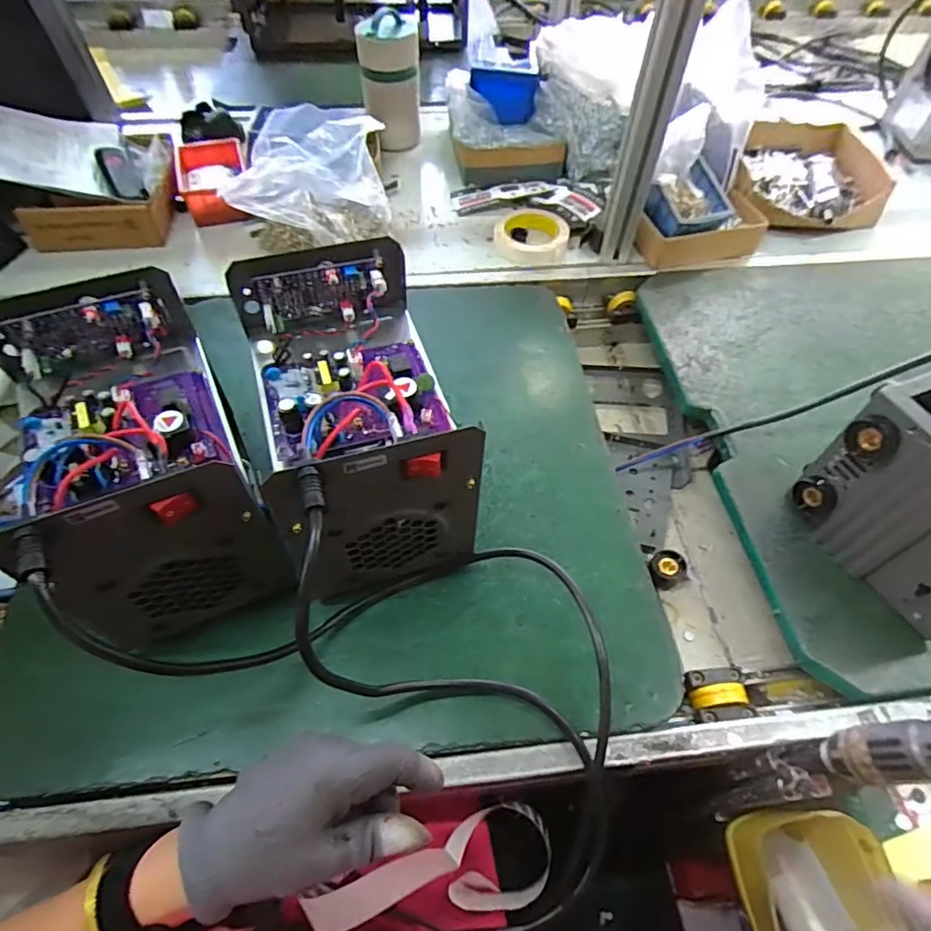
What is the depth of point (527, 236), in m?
0.78
